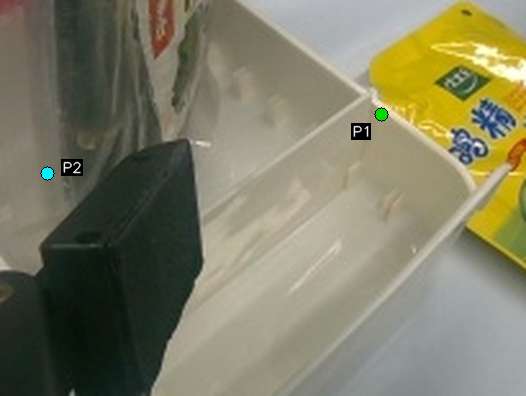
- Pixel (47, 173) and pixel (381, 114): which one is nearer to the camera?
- pixel (47, 173)
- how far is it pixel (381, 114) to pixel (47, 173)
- roughly 12.6 centimetres
